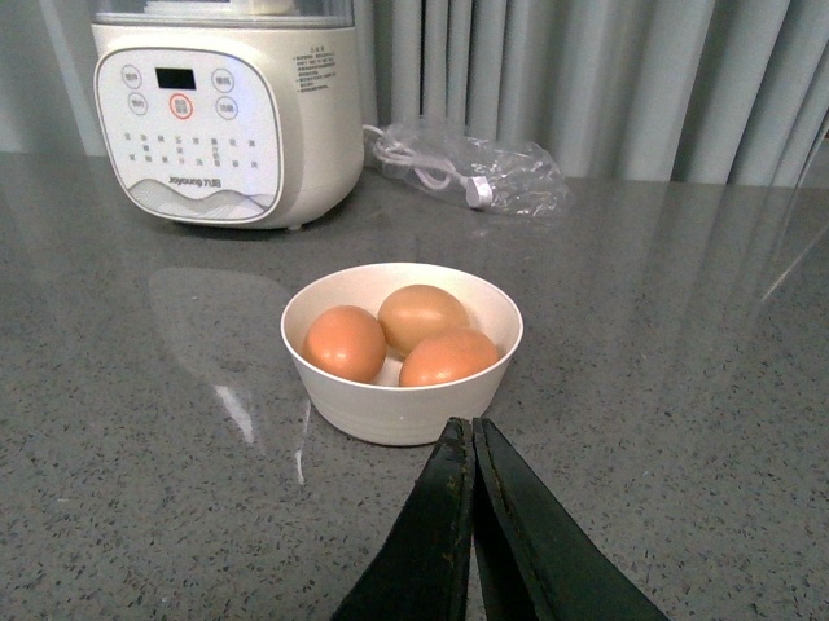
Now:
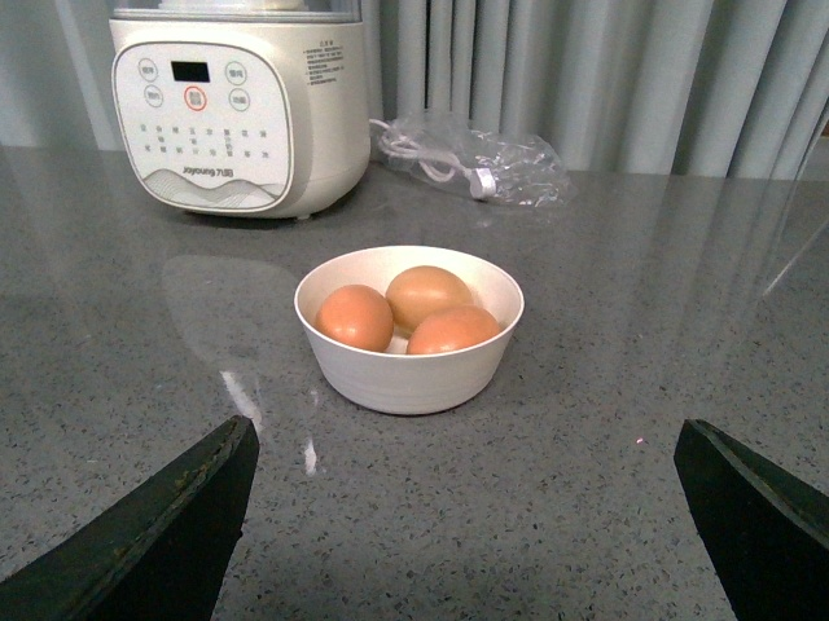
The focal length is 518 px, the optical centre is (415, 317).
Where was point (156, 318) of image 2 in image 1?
[138, 338]
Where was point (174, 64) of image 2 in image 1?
[158, 70]
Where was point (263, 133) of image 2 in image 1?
[252, 143]
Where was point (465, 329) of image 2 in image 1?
[461, 356]
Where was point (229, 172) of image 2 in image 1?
[217, 182]
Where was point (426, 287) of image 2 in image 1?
[421, 308]
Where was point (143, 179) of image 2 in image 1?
[127, 189]
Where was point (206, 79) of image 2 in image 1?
[192, 86]
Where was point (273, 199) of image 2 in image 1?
[263, 210]
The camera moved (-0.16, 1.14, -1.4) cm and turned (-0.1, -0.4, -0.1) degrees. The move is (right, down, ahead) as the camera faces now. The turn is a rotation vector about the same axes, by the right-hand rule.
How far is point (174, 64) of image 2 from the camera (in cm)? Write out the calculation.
In image 1: (158, 70)
Lens distortion: small
With the camera's turn undone = (158, 70) rotated by (0.1, 0.4, 0.1) degrees = (163, 69)
Shift in x = 163 − 174 = -11 px
Pixels from centre = 163 − 415 = -252 px
Depth = (focal length × move right − pixels from centre × move ahead) ÷ shift = (518 × (-0.16) − (-252) × (-1.4)) ÷ (-11) = (-82.88 − 352.8) ÷ (-11) = -435.68 ÷ (-11) = 39.6 cm
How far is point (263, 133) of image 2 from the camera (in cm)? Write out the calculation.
In image 1: (252, 143)
Lens distortion: small
With the camera's turn undone = (252, 143) rotated by (0.1, 0.4, 0.1) degrees = (256, 142)
Shift in y = 142 − 133 = 9 px, too small to triangulate
Depth ≈ 41.0 cm
